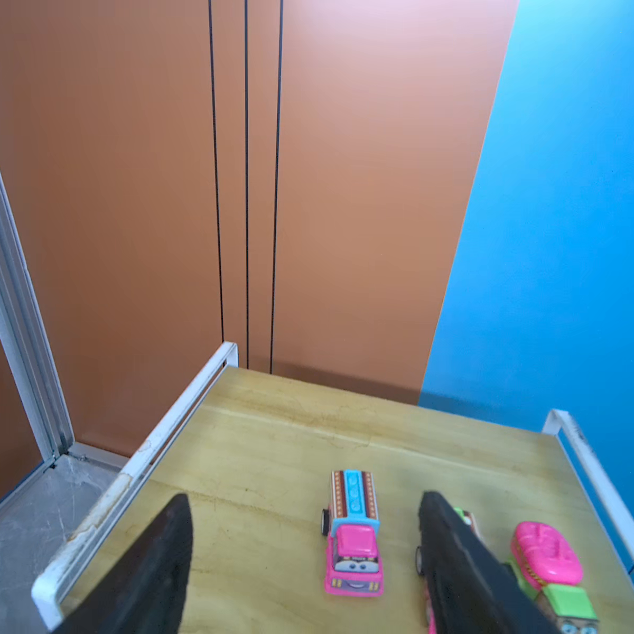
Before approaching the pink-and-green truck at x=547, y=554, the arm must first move 121mm right and 94mm down.
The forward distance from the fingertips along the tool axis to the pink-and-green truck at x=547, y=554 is 42mm.
